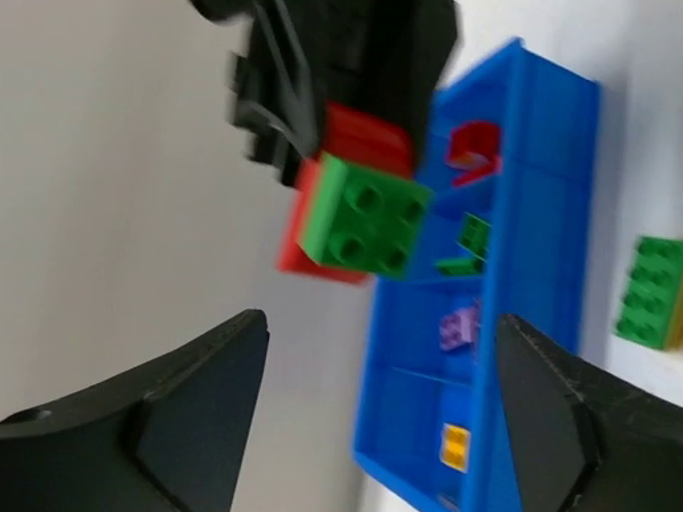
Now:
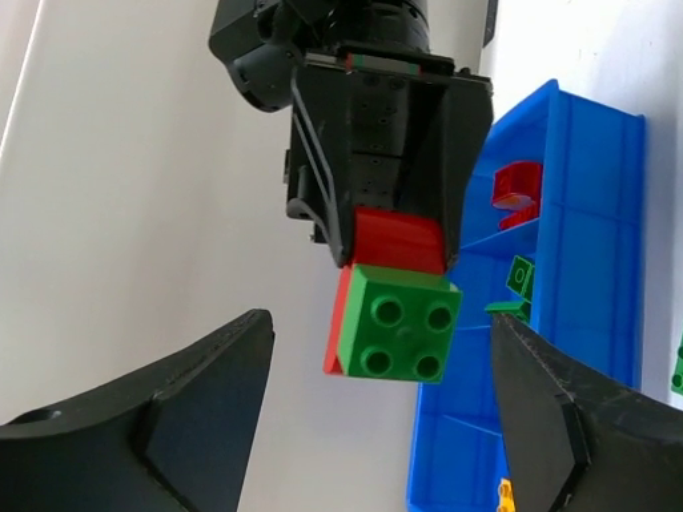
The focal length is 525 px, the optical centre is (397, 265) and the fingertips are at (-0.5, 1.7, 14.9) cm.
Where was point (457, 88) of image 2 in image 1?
[429, 3]
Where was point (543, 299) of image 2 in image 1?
[499, 251]
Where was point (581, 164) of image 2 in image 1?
[539, 122]
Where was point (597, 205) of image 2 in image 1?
[551, 163]
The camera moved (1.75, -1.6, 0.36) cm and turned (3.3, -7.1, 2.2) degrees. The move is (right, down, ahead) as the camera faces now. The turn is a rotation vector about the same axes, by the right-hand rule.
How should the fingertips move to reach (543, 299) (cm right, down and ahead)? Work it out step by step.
In image 1: (499, 251)
Lens distortion: small
Corrected for the turn = (499, 251) rotated by (-3.3, 7.1, -2.2) degrees = (568, 276)
Shift in x = 568 - 543 = 25 px
Pixels from centre = 568 - 397 = 171 px
Depth = (focal length * move right - pixels from centre * move ahead) / shift = (525 * 1.75 - 171 * 0.36) / 25 = (918.75 - 61.56) / 25 = 857.19 / 25 = 34.3 cm
Right of the camera = (x - centre x) * depth / focal length = (543 - 397) * 34.3 / 525 = 9.5 cm
Down from the camera = (y - centre y) * depth / focal length = (299 - 265) * 34.3 / 525 = 2.2 cm
From the fingertips = (right, down, depth) - fingertips = (9.5, 2.2, 34.3) - (-0.5, 1.7, 14.9) = (10.0, 0.5, 19.4) cm
Between the fingers? no
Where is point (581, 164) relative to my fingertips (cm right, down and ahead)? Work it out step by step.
In image 1: (539, 122)
Lens distortion: small
Corrected for the turn = (539, 122) rotated by (-3.3, 7.1, -2.2) degrees = (604, 142)
Shift in x = 604 - 581 = 23 px
Pixels from centre = 604 - 397 = 207 px
Depth = (focal length * move right - pixels from centre * move ahead) / shift = (525 * 1.75 - 207 * 0.36) / 23 = (918.75 - 74.52) / 23 = 844.23 / 23 = 36.7 cm
Right of the camera = (x - centre x) * depth / focal length = (581 - 397) * 36.7 / 525 = 12.9 cm
Down from the camera = (y - centre y) * depth / focal length = (164 - 265) * 36.7 / 525 = -7.1 cm
From the fingertips = (right, down, depth) - fingertips = (12.9, -7.1, 36.7) - (-0.5, 1.7, 14.9) = (13.4, -8.8, 21.8) cm
Between the fingers? no
